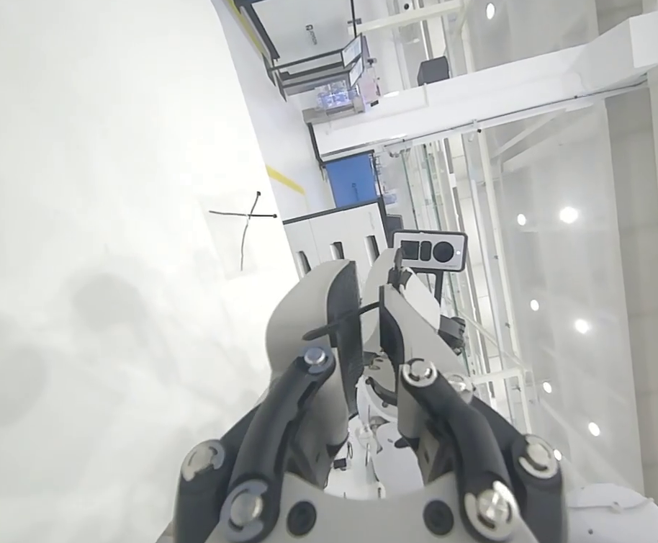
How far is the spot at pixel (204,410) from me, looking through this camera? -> It's about 11.0 in away.
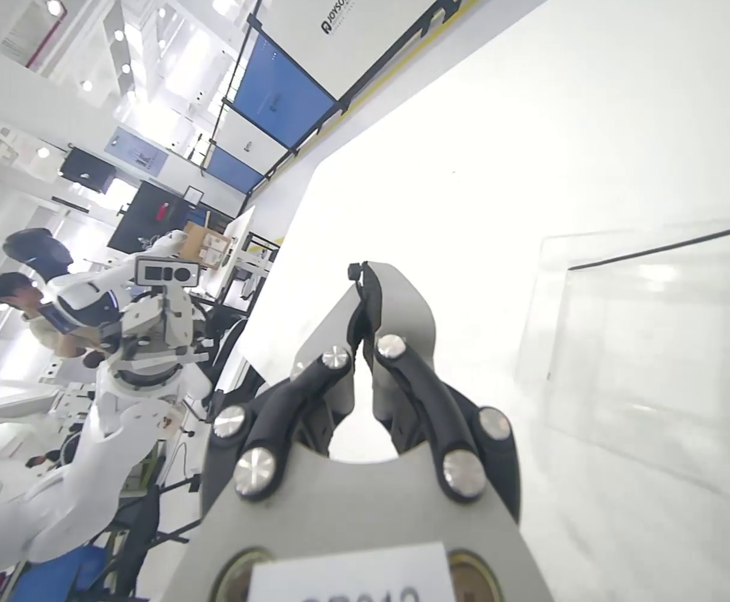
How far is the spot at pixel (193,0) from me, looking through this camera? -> It's about 150.0 in away.
